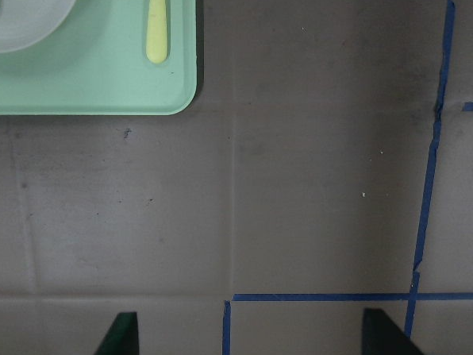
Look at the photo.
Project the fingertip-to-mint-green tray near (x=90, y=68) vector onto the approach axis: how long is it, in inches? ~10.0 inches
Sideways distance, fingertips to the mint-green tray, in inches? Left: 6.1 inches
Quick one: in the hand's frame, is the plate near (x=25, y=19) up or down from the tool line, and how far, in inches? Up: 8.4 inches
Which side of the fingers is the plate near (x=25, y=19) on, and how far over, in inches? Left: 8.6 inches
